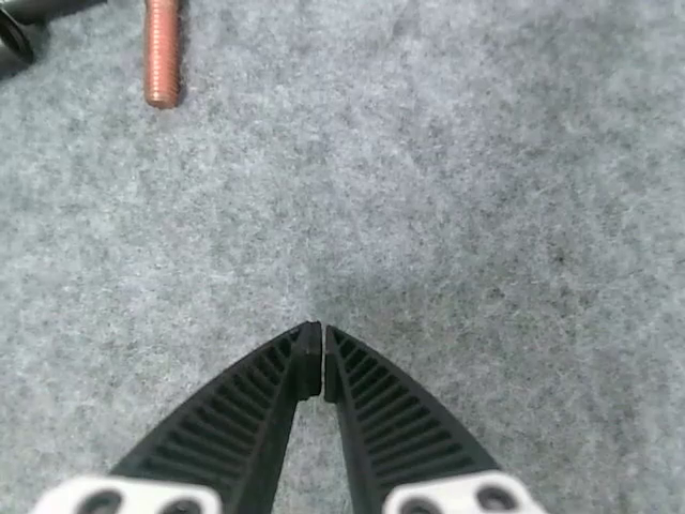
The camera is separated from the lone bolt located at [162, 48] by 14.0 cm.
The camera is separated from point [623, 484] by 13.0 cm.
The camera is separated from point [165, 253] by 14.3 cm.
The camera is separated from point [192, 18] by 14.9 cm.
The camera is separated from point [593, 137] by 13.9 cm.
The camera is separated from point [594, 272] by 13.6 cm.
